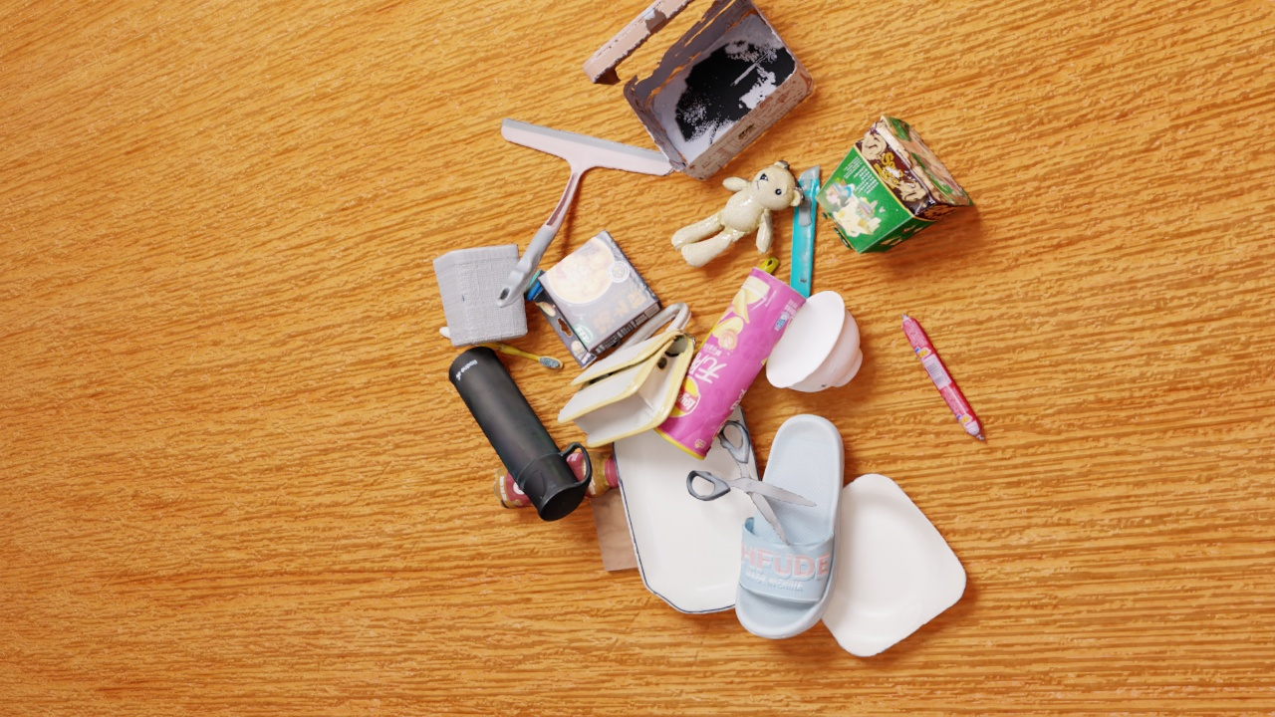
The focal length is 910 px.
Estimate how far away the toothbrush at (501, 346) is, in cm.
118.4
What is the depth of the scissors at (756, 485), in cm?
98.0
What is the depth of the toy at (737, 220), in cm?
102.4
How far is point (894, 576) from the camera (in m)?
0.97
